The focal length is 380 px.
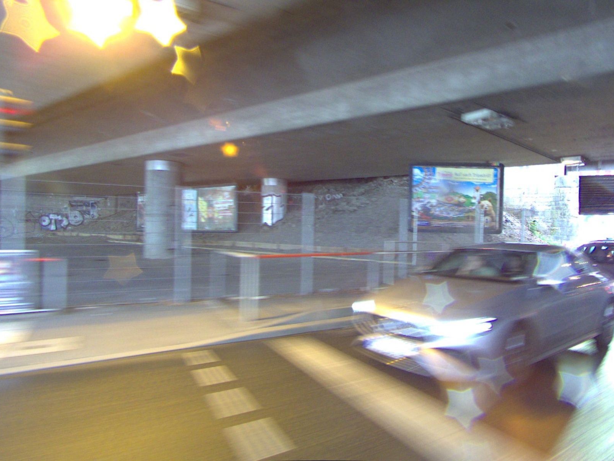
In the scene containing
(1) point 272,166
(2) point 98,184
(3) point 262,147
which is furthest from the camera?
(2) point 98,184

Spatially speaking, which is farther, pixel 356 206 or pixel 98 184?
pixel 98 184

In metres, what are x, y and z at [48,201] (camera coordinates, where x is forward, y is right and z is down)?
(37.63, -24.81, -2.65)

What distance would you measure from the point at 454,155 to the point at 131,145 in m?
13.4

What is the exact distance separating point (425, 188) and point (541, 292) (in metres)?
12.3

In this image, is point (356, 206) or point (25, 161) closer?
point (356, 206)

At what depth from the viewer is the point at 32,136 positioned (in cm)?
1881

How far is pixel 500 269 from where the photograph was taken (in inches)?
243

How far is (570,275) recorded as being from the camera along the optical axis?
4.89 m

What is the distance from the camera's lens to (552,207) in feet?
65.4

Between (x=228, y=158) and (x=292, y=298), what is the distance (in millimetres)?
10499

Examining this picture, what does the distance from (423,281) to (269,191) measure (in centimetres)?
1912

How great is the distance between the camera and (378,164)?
17.4 m

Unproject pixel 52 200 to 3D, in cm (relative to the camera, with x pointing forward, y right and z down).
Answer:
(3779, -2459, -278)

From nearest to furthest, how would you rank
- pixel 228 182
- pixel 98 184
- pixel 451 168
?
pixel 451 168
pixel 228 182
pixel 98 184

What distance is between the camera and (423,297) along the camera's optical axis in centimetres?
400

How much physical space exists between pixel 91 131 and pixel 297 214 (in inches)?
453

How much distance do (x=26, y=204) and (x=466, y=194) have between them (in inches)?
1538

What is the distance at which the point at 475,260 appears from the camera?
220 inches

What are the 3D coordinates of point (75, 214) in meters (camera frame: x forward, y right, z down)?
(38.86, -23.00, -1.47)

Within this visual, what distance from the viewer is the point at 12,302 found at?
5.94m

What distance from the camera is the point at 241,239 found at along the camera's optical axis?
70.5 feet

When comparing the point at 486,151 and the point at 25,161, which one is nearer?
the point at 486,151
